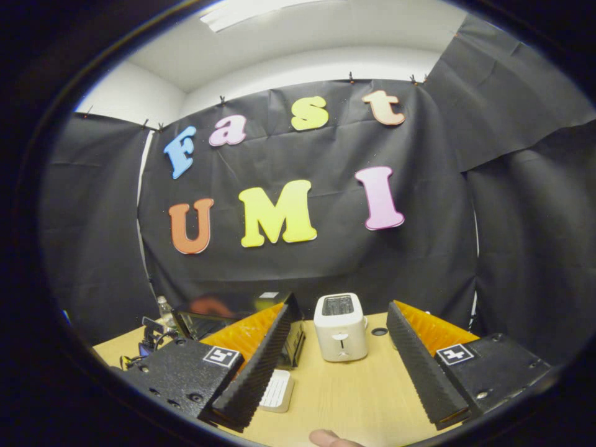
Operator: Give the pixel coordinates of a toaster.
Robot: <339, 328>
Operator: depth from camera for the spot at <325, 86>
[centimeters] Roughly is fine. Say it as you would aloud.
Robot: eighty-seven centimetres
